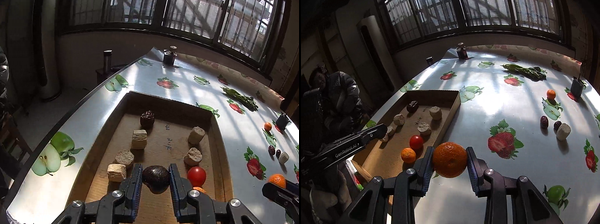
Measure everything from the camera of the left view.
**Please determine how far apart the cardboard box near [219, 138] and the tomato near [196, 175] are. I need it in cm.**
That's roughly 10.1 centimeters.

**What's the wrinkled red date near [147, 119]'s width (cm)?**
Roughly 2.8 centimeters.

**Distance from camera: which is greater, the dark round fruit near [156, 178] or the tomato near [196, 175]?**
I think the tomato.

